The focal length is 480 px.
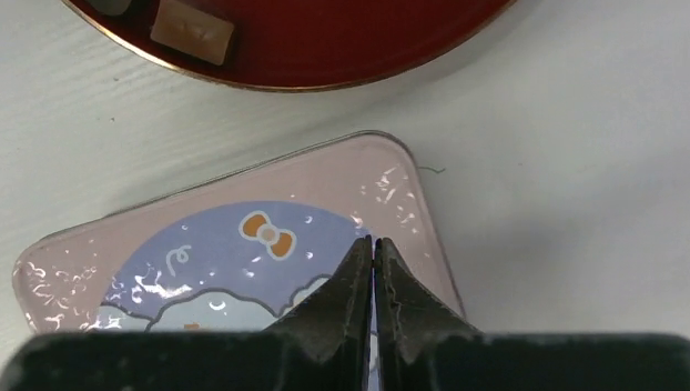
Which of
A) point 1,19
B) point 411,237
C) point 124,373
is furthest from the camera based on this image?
point 1,19

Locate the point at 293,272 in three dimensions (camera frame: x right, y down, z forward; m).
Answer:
(-0.022, 0.033, 0.210)

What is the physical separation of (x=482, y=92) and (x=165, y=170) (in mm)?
174

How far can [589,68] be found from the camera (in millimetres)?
243

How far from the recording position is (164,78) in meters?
0.26

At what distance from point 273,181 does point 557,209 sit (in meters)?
0.16

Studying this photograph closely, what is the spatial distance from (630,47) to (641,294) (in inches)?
5.40

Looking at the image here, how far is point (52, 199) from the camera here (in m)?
0.27

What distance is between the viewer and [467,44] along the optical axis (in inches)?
9.65

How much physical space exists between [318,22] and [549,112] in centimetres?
13.0

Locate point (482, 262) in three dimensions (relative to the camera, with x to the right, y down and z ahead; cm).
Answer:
(7.7, 3.7, 26.3)

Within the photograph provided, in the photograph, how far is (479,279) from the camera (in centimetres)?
26.4

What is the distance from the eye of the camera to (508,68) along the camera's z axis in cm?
24.6

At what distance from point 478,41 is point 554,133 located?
6.4cm

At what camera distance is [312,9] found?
243 mm

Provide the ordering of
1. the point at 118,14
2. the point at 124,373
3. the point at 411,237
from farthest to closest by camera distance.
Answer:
the point at 118,14
the point at 411,237
the point at 124,373

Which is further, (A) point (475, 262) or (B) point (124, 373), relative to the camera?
(A) point (475, 262)

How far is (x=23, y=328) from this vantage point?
0.929ft

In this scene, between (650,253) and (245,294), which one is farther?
(650,253)

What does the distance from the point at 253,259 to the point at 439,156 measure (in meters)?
0.11

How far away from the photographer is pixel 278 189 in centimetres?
20.4

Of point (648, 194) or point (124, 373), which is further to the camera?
point (648, 194)

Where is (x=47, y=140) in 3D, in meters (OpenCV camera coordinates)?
(-0.158, -0.029, 0.265)
